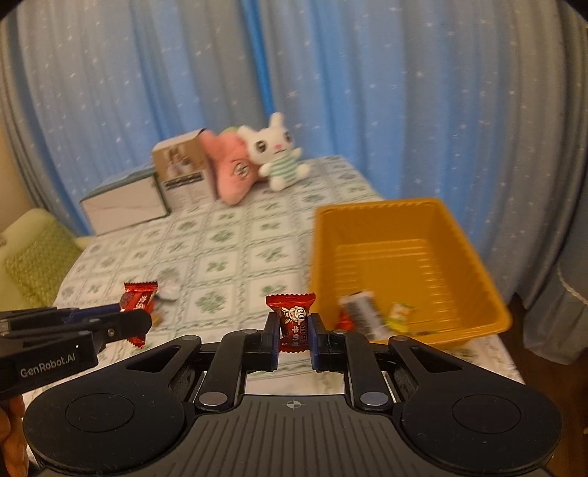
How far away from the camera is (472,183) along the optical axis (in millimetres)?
865

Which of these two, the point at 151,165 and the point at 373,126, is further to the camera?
the point at 373,126

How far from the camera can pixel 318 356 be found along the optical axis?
0.09 metres

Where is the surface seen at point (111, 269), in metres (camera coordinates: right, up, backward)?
(-0.411, -0.034, -0.528)

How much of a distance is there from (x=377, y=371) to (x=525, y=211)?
1138 millimetres

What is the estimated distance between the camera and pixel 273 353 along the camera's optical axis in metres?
0.09

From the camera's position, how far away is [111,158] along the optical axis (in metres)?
0.95

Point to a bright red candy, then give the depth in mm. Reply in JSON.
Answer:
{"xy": [293, 321], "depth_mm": 132}

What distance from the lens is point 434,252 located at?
0.40 meters

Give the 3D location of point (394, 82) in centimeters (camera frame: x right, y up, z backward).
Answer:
(31.5, 53.1, -68.8)

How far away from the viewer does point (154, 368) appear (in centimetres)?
7.3

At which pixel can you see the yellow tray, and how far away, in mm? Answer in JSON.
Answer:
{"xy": [422, 263], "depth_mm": 393}

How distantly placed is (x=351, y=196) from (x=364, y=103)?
40.3cm

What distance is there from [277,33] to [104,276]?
778 mm

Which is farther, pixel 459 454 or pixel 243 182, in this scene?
pixel 243 182

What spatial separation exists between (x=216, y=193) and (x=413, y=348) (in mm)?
695

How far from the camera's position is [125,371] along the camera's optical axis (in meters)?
0.06

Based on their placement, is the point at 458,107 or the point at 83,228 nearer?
the point at 458,107

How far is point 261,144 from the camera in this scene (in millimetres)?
612
